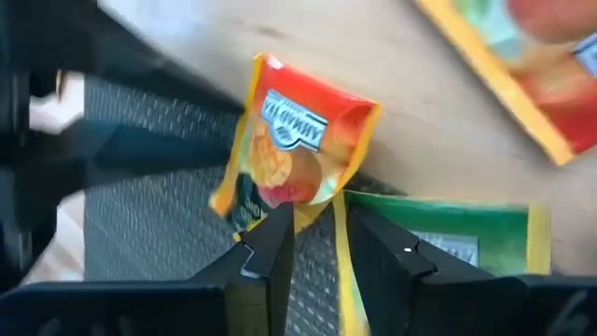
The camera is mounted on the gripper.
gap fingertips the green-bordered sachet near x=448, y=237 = 4.0 cm
